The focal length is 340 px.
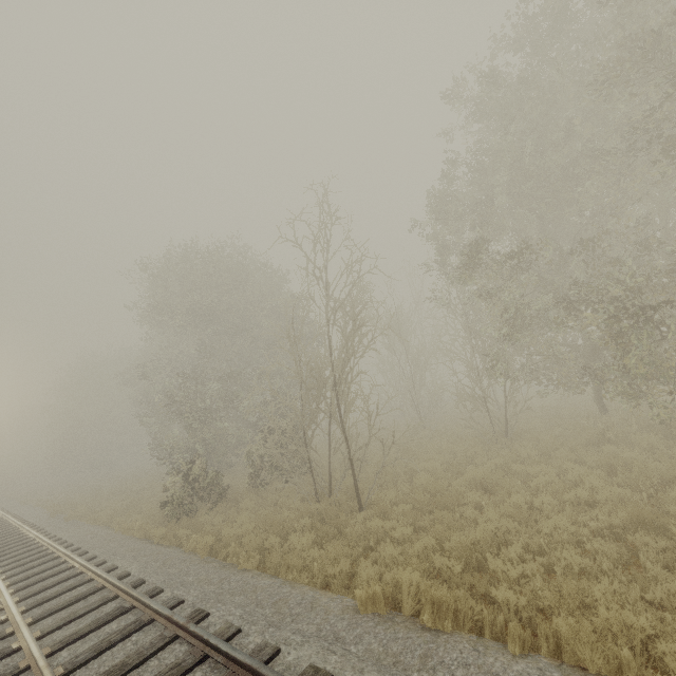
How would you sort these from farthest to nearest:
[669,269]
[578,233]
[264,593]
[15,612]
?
1. [578,233]
2. [669,269]
3. [15,612]
4. [264,593]

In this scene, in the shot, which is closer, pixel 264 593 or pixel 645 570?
pixel 645 570

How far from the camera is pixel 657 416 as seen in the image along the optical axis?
408 inches

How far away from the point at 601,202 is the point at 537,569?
12027 millimetres

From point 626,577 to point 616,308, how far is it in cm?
685

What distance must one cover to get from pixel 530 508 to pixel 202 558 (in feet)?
28.1

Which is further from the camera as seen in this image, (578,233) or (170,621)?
(578,233)

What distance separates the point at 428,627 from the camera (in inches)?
190

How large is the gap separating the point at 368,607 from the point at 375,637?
680 mm

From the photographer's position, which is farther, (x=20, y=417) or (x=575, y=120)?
(x=20, y=417)

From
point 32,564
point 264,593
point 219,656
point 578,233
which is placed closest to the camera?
point 219,656

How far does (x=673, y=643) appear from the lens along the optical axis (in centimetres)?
382

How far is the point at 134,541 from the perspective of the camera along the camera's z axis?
1161 cm

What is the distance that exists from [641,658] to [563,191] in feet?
43.7

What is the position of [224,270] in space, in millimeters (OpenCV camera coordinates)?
(-7385, -4363, 21984)

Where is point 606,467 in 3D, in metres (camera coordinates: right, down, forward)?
(7.22, 3.48, 9.08)

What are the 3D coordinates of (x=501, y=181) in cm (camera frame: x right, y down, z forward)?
(622, -598, 1288)

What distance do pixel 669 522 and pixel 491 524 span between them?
285 centimetres

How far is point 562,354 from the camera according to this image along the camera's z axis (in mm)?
14734

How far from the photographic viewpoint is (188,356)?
25062 millimetres

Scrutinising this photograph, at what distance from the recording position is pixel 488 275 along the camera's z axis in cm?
1286

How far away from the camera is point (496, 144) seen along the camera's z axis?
41.9ft
